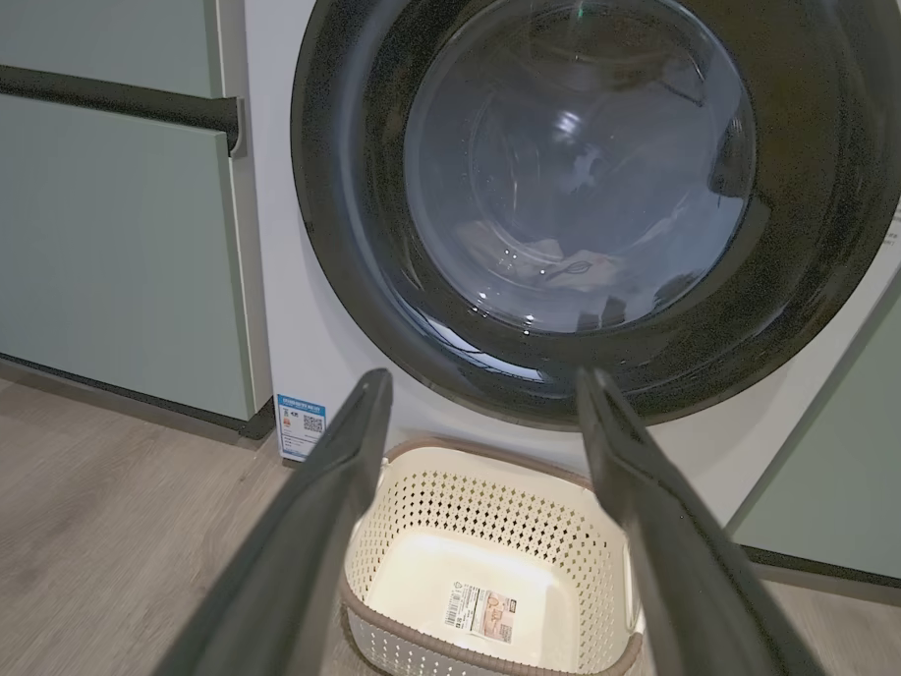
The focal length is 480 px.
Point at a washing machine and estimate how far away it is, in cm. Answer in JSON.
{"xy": [608, 168], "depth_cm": 41.5}
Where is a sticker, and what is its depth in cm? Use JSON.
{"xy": [477, 610], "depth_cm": 55.8}
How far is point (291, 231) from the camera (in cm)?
48.8
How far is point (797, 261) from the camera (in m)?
0.38
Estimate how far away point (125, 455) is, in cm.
68.9
